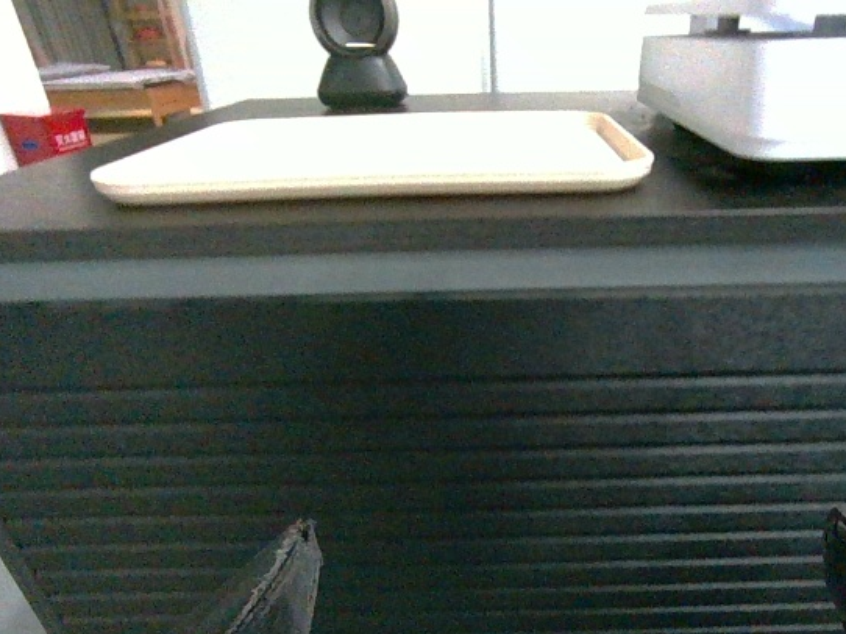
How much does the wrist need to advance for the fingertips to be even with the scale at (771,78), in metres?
0.257
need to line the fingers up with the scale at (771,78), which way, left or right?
right
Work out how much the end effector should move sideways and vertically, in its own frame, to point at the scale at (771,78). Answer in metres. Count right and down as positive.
0.118, -0.046
